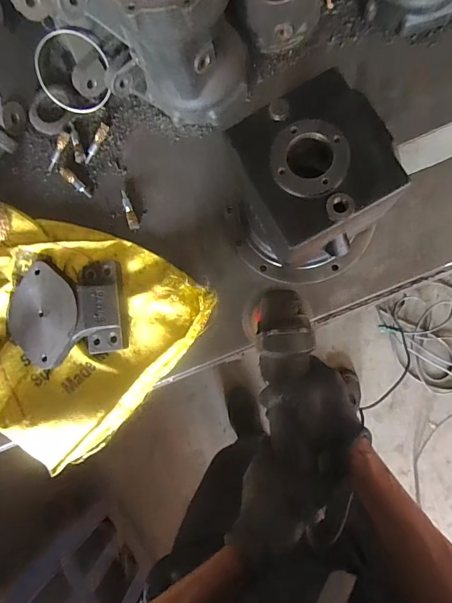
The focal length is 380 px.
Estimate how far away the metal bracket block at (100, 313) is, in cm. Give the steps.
Opposite edges: (92, 263), (102, 354)
Actual span ≈ 14.5 cm
Apparent span = √((102 - 92)² + (354 - 263)²) = 92 px
Depth = focal length · actual span / apparent span = 380 · 14.5 / 92 = 59.9 cm
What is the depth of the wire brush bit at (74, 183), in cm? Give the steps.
Opposite edges: (60, 167), (91, 198)
Actual span ≈ 7.5 cm
Apparent span = √((91 - 60)² + (198 - 167)²) = 44 px
Depth = focal length · actual span / apparent span = 380 · 7.5 / 44 = 64.8 cm
